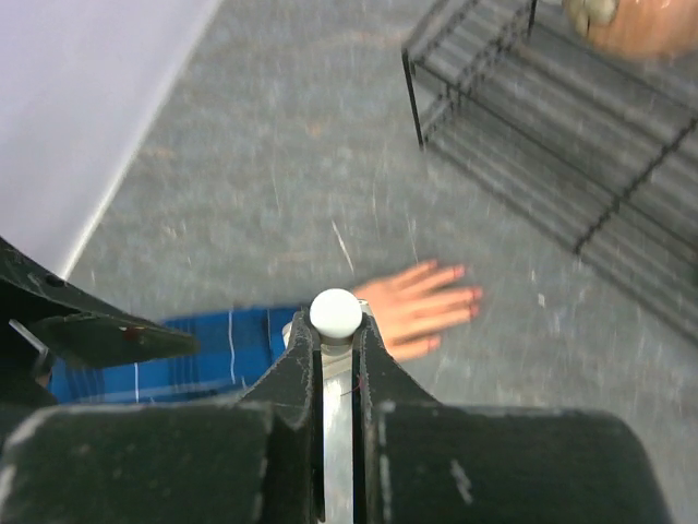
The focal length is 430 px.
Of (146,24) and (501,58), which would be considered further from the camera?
(146,24)

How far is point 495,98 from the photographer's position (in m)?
0.512

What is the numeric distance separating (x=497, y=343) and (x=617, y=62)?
0.349m

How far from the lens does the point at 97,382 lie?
1.667ft

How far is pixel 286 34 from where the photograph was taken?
0.623 m

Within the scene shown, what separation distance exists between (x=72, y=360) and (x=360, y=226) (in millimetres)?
352

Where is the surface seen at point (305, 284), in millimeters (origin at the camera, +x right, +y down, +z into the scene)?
(-51, 27, 531)

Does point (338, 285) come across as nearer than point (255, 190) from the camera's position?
Yes

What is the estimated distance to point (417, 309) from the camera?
0.456 m

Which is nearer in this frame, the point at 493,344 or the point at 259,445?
the point at 259,445

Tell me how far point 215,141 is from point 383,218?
282 millimetres

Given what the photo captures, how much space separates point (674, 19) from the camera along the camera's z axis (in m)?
0.307

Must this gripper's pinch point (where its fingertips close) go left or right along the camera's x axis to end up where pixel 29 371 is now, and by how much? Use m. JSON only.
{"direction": "left", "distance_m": 0.159}

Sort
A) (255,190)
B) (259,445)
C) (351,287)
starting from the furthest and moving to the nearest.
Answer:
(255,190), (351,287), (259,445)

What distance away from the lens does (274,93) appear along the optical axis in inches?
23.86

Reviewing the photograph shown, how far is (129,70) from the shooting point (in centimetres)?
65.4

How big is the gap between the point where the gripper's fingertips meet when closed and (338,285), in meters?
0.370

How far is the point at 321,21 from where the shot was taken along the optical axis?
61.2 centimetres

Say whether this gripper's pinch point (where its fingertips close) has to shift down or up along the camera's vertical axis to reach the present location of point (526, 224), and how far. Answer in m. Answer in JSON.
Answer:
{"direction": "up", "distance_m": 0.064}

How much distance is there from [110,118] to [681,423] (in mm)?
820

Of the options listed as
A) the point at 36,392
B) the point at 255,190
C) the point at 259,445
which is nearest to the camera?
the point at 259,445

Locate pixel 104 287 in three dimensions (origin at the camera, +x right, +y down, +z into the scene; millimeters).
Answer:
(-353, 36, 615)

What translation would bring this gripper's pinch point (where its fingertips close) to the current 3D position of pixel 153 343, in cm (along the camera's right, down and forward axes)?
(-10.6, 2.4, 8.7)

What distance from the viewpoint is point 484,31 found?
53.8cm

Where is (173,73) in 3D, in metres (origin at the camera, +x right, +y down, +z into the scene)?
(-0.273, -0.298, 0.668)

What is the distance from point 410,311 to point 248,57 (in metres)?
0.455

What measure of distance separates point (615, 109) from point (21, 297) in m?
0.563
